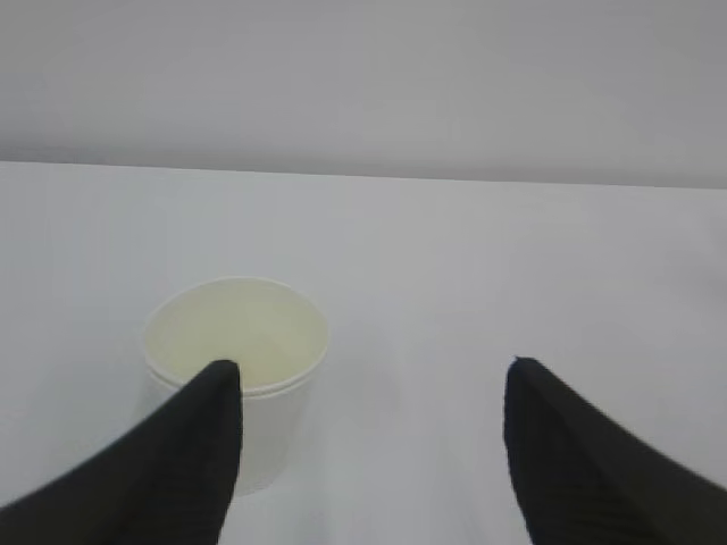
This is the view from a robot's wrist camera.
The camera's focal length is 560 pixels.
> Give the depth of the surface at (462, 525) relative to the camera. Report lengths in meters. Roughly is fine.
0.27 meters
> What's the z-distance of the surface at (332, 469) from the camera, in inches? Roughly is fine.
11 inches
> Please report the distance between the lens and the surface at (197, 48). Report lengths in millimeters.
459 millimeters
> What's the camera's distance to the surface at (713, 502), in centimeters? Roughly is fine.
7 centimeters
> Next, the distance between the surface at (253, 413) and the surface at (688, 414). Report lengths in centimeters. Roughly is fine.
27 centimeters
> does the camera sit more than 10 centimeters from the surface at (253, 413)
yes
